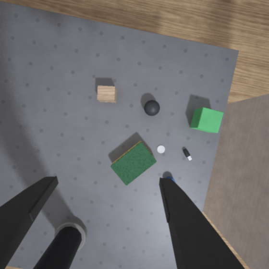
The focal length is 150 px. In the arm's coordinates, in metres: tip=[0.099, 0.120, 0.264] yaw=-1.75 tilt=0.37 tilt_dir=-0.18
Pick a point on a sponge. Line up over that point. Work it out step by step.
Sponge: at (133, 163)
Where the gripper would land: (128, 138)
Error right in the picture ≈ 0.016 m
Error up in the picture ≈ -0.062 m
Picture right, in the arm's axes = (cos(yaw), sin(yaw)) = (cos(-1.75), sin(-1.75)) = (-0.178, -0.984)
Picture up, in the arm's axes = (-sin(yaw), cos(yaw)) = (0.984, -0.178)
Move = error right * picture right + error up * picture up = 0.016 * (-0.178, -0.984) + (-0.062) * (0.984, -0.178) = (-0.064, -0.005) m
Goal = tip + move = (0.099, 0.120) + (-0.064, -0.005) = (0.035, 0.115) m
Distance to move = sqrt((-0.064)^2 + (-0.005)^2) = 0.064 m
Lined up before moving (within 0.02 m)? 0.064 >= 0.02, so no
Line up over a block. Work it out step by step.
Block: at (106, 94)
Where the gripper would land: (128, 138)
Error right in the picture ≈ -0.055 m
Error up in the picture ≈ 0.117 m
Picture right, in the arm's axes = (cos(yaw), sin(yaw)) = (cos(-1.75), sin(-1.75)) = (-0.178, -0.984)
Picture up, in the arm's axes = (-sin(yaw), cos(yaw)) = (0.984, -0.178)
Move = error right * picture right + error up * picture up = -0.055 * (-0.178, -0.984) + 0.117 * (0.984, -0.178) = (0.125, 0.033) m
Goal = tip + move = (0.099, 0.120) + (0.125, 0.033) = (0.224, 0.153) m
Distance to move = sqrt(0.125^2 + 0.033^2) = 0.129 m
Lined up before moving (within 0.02 m)? 0.129 >= 0.02, so no
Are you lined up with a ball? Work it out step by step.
Ball: at (151, 107)
Where the gripper would land: (128, 138)
Error right in the picture ≈ 0.062 m
Error up in the picture ≈ 0.084 m
Picture right, in the arm's axes = (cos(yaw), sin(yaw)) = (cos(-1.75), sin(-1.75)) = (-0.178, -0.984)
Picture up, in the arm's axes = (-sin(yaw), cos(yaw)) = (0.984, -0.178)
Move = error right * picture right + error up * picture up = 0.062 * (-0.178, -0.984) + 0.084 * (0.984, -0.178) = (0.072, -0.076) m
Goal = tip + move = (0.099, 0.120) + (0.072, -0.076) = (0.171, 0.044) m
Distance to move = sqrt(0.072^2 + (-0.076)^2) = 0.105 m
Lined up (within 0.02 m)? 0.105 >= 0.02, so no
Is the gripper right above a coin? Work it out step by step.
Coin: at (161, 149)
Where the gripper would land: (128, 138)
Error right in the picture ≈ 0.096 m
Error up in the picture ≈ -0.028 m
Picture right, in the arm's axes = (cos(yaw), sin(yaw)) = (cos(-1.75), sin(-1.75)) = (-0.178, -0.984)
Picture up, in the arm's axes = (-sin(yaw), cos(yaw)) = (0.984, -0.178)
Move = error right * picture right + error up * picture up = 0.096 * (-0.178, -0.984) + (-0.028) * (0.984, -0.178) = (-0.045, -0.089) m
Goal = tip + move = (0.099, 0.120) + (-0.045, -0.089) = (0.054, 0.031) m
Distance to move = sqrt((-0.045)^2 + (-0.089)^2) = 0.100 m
Lined up (within 0.02 m)? 0.100 >= 0.02, so no
